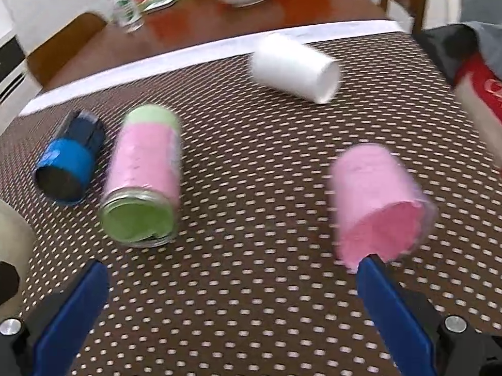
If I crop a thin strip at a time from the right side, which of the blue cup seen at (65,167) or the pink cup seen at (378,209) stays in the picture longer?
the blue cup
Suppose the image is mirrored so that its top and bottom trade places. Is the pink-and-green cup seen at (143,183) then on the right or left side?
left
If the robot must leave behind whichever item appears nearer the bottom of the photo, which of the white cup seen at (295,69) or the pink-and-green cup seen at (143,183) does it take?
the white cup
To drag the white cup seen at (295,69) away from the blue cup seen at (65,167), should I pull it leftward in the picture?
no
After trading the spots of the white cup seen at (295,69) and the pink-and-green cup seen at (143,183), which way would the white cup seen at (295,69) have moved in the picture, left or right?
left
